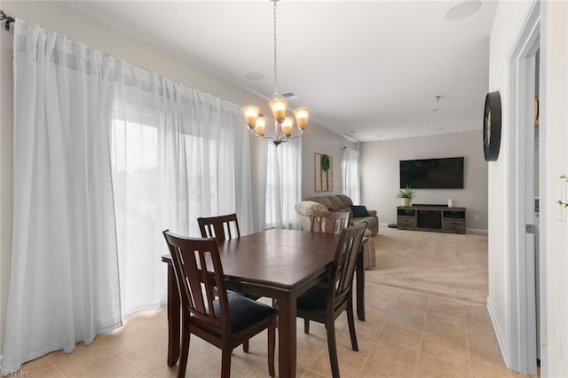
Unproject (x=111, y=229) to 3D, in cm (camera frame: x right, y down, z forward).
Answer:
(-144, 34, 218)

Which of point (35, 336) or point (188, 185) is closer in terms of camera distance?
point (35, 336)

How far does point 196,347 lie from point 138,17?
275 cm

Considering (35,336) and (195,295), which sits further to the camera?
(35,336)

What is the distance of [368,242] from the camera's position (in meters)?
3.81

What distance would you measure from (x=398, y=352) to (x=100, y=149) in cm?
279

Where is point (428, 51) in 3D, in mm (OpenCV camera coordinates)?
(1566, -1489, 2842)

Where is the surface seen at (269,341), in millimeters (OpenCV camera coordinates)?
(-96, 994, 1709)

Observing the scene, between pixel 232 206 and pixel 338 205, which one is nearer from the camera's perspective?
pixel 232 206

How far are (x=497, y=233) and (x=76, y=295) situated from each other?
130 inches

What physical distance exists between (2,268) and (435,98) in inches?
217

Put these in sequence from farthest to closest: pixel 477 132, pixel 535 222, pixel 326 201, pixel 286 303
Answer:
pixel 477 132, pixel 326 201, pixel 535 222, pixel 286 303

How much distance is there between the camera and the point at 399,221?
23.9ft

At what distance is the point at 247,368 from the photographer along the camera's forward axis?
1770mm

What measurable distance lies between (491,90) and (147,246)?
3.50 metres

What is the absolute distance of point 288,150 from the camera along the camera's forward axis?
478cm

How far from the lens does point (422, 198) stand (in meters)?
7.63

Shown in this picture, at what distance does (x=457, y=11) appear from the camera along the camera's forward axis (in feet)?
7.13

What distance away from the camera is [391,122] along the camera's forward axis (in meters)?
5.97

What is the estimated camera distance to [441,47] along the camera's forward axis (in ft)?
9.04

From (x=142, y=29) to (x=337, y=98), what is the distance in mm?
2910

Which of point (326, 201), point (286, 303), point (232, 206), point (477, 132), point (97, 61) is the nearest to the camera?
point (286, 303)

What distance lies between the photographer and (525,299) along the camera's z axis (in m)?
1.62
